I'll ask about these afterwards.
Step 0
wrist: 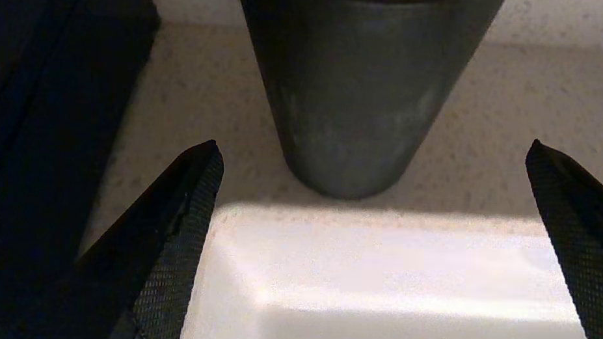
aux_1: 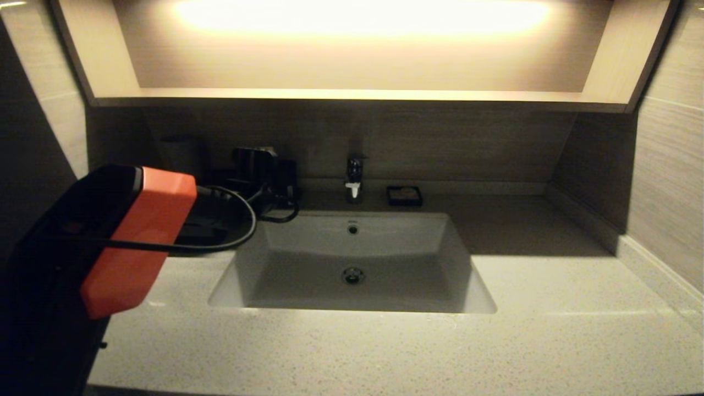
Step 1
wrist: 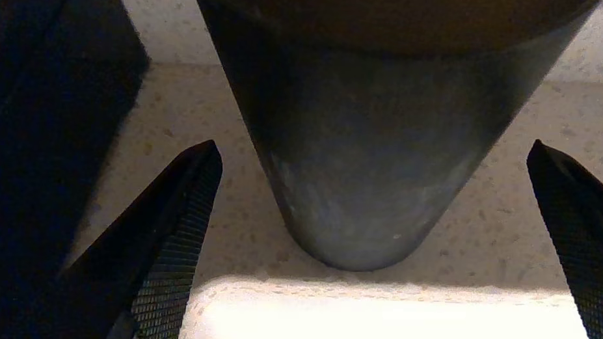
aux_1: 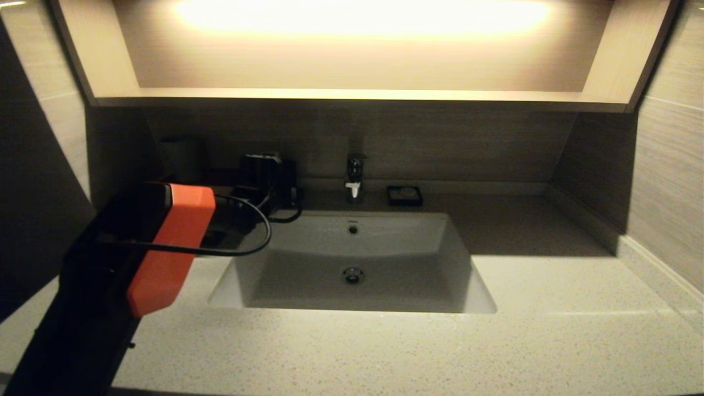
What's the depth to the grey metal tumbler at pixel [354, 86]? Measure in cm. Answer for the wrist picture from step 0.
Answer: Seen from the camera, the grey metal tumbler at pixel [354, 86] lies at a depth of 11.6 cm.
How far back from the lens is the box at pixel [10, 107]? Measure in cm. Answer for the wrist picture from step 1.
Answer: The box at pixel [10, 107] appears at a camera distance of 13.7 cm.
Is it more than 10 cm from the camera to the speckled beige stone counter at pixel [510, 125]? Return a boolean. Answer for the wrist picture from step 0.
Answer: true
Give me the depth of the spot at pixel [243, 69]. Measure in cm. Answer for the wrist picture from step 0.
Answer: The estimated depth of the spot at pixel [243, 69] from the camera is 23.9 cm.
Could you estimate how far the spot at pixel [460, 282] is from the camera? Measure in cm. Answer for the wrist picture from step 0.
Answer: Seen from the camera, the spot at pixel [460, 282] lies at a depth of 25.1 cm.
